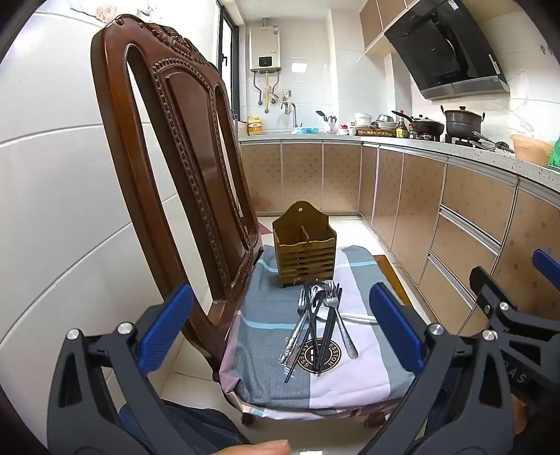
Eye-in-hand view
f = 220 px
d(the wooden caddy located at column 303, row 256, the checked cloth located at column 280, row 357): 0.239 meters.
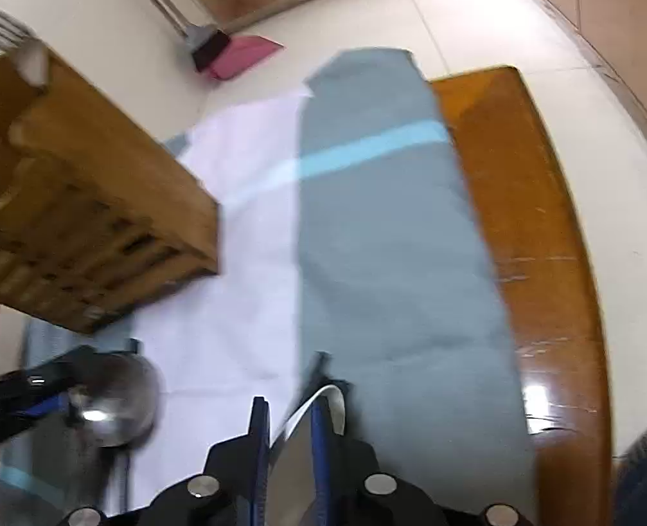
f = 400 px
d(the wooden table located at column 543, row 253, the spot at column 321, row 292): 0.106 meters.
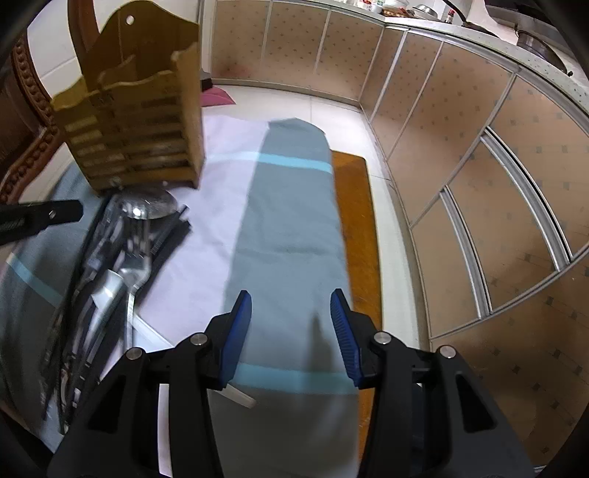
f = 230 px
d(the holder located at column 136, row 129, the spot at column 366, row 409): 0.288 meters.
